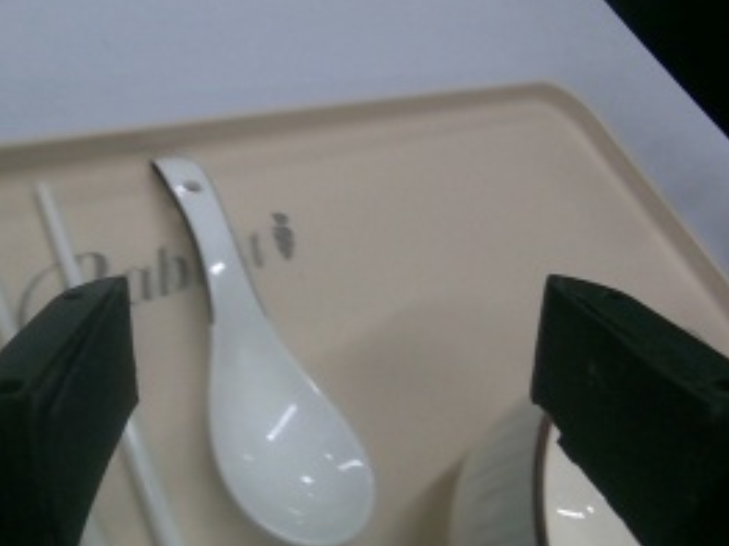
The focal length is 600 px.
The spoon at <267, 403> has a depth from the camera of 0.17 m.
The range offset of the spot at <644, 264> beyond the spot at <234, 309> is 0.17 m.
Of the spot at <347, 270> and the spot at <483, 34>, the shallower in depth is the spot at <347, 270>.
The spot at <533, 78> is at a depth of 0.40 m.
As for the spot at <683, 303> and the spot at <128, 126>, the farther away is the spot at <683, 303>.
